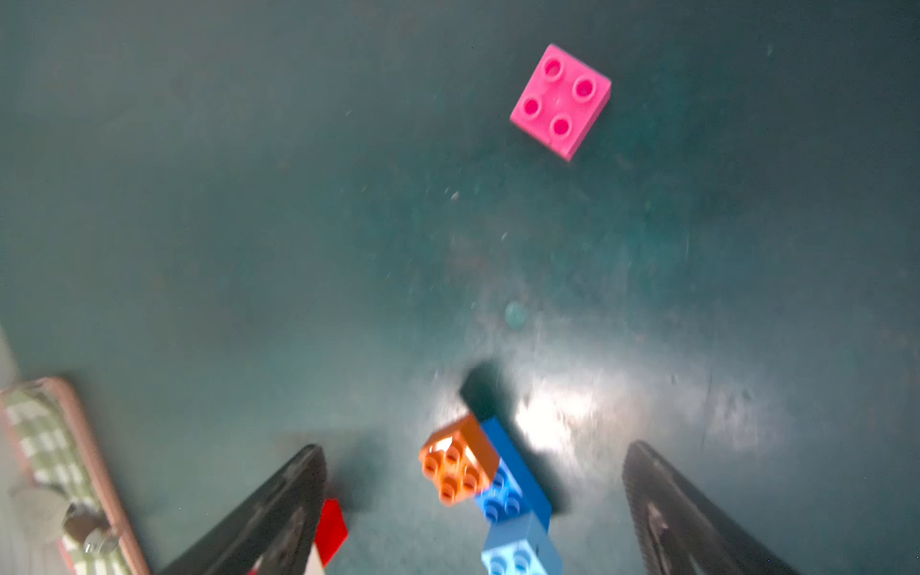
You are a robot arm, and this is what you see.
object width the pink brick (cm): 3.5
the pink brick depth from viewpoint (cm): 14.6
